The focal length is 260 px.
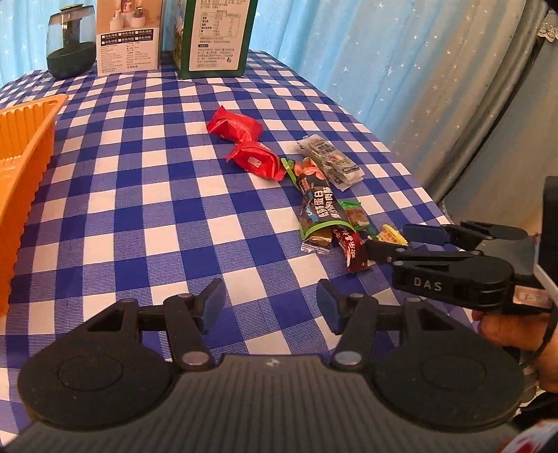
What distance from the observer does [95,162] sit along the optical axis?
234 millimetres

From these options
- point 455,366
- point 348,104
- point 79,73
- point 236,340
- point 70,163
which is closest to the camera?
point 455,366

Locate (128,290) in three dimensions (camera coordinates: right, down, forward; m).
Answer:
(-0.105, 0.051, 0.165)

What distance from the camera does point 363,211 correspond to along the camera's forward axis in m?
0.275

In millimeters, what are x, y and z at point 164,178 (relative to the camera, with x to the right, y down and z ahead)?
(-108, -42, 242)

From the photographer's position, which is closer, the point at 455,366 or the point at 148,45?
the point at 455,366

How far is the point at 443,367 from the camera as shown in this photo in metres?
0.048

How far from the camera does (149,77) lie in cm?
38.9

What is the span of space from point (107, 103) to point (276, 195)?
11.78 inches

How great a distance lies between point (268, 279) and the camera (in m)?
0.198

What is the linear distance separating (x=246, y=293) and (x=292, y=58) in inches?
31.37

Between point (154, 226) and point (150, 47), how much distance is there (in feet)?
1.340

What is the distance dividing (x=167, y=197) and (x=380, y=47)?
2.678 feet

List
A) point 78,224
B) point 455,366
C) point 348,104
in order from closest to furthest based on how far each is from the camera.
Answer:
1. point 455,366
2. point 78,224
3. point 348,104

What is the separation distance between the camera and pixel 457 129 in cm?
84.0

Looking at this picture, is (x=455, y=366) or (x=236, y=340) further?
(x=236, y=340)

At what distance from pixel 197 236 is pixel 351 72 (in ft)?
2.623

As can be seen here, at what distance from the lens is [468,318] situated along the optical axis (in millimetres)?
207

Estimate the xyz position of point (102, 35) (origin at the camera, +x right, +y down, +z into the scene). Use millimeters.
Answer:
(-324, -353, 319)

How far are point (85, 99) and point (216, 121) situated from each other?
25.5 cm

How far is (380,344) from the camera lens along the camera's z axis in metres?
0.174

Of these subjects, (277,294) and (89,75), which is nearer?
(277,294)

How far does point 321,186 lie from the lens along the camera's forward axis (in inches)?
9.54
